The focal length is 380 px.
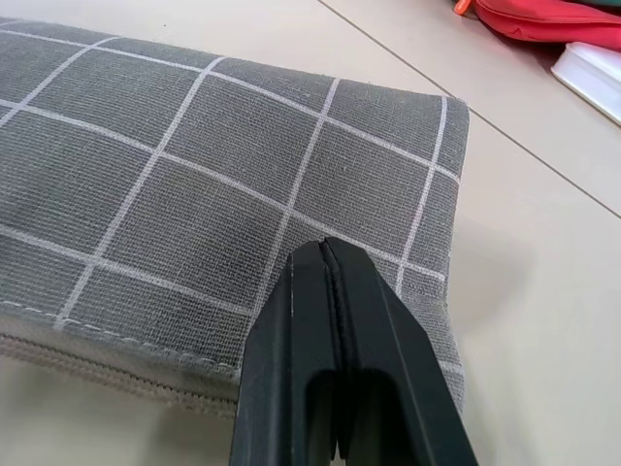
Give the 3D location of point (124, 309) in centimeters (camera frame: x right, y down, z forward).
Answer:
(-3.8, 1.6, 8.1)

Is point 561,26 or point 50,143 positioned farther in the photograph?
point 561,26

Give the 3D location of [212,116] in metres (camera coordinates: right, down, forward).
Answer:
(-0.027, -0.033, 0.111)

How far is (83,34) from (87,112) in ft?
0.161

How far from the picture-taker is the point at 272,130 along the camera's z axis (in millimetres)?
115

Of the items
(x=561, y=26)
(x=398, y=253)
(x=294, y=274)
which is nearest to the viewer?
(x=294, y=274)

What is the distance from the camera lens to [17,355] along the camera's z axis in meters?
0.093

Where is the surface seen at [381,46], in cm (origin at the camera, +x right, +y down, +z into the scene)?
(5.6, -13.6, 28.0)

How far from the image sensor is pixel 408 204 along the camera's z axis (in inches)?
4.65

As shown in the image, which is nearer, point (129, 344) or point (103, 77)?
point (129, 344)

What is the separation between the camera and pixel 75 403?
93 mm

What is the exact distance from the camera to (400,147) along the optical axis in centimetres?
12.6

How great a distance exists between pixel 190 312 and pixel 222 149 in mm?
47

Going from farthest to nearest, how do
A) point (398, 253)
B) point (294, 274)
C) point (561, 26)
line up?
point (561, 26), point (398, 253), point (294, 274)

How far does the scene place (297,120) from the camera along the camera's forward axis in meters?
0.119

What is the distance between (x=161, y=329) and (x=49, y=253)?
1.19 inches

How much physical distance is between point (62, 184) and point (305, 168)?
63 mm

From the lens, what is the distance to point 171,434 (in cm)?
9.2

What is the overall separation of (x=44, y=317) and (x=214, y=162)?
5.4 cm

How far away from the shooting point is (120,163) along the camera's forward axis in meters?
0.097

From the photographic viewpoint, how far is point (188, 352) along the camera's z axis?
8.0 centimetres

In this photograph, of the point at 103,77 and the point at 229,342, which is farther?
the point at 103,77
